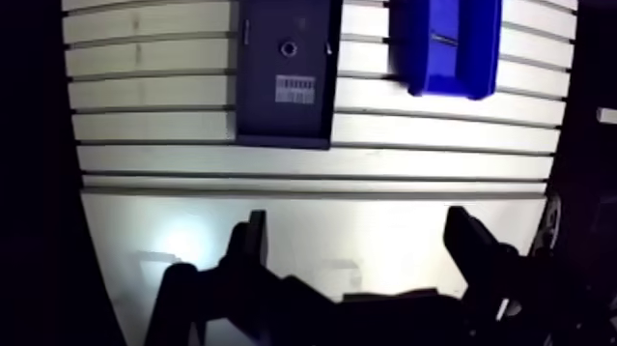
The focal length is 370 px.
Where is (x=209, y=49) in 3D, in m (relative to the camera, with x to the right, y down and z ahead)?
(-0.129, -0.162, 0.455)

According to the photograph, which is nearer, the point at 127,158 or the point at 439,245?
the point at 127,158

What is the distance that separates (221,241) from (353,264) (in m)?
0.21

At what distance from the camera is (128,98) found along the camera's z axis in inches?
18.50

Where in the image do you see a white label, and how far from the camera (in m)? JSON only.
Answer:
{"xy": [295, 89], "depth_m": 0.478}

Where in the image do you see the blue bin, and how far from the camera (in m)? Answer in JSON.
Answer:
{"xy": [475, 47], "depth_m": 0.441}

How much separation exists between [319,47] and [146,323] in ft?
1.89

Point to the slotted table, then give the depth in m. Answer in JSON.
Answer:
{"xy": [175, 163], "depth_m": 0.513}

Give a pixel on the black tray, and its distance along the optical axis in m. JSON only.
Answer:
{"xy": [287, 116], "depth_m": 0.491}

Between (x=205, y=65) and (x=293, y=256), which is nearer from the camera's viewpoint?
(x=205, y=65)

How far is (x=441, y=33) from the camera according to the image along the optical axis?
46.0cm

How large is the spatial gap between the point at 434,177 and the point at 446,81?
0.15 metres

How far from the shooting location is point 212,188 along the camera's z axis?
0.53m

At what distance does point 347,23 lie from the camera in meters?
0.45

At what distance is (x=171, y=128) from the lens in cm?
49.3

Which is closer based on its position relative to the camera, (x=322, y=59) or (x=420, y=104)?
(x=322, y=59)

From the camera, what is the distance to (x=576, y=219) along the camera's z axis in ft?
5.52

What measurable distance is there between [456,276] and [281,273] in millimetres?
315

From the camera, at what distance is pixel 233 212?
1.762ft

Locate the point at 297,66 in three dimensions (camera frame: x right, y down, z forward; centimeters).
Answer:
(-1.3, -13.8, 46.6)

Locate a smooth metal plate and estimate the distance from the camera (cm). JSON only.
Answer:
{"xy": [368, 222], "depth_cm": 55.9}

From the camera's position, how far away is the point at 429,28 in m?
0.39
